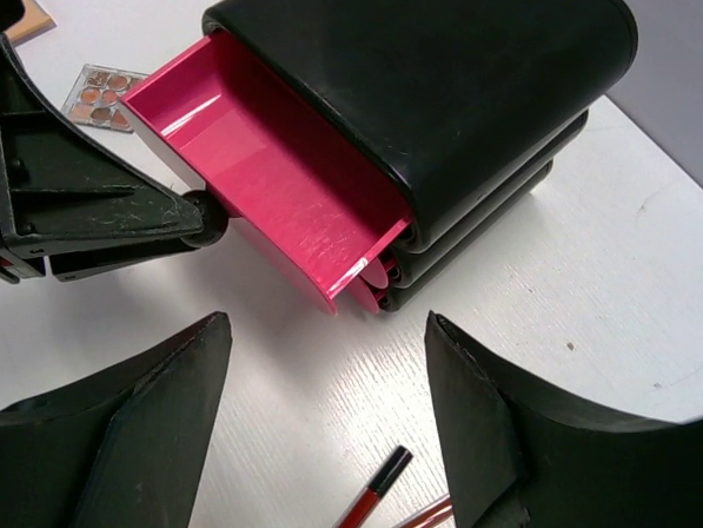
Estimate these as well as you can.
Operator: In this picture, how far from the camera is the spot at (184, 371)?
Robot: I'd estimate 10.8 cm.
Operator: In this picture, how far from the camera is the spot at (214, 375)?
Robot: I'd estimate 13.5 cm.
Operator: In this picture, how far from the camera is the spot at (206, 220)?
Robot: I'd estimate 25.0 cm.
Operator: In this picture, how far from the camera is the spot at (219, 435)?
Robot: I'd estimate 34.4 cm.
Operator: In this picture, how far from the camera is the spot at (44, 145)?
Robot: I'd estimate 20.9 cm.
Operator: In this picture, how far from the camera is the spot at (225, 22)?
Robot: I'd estimate 26.0 cm.
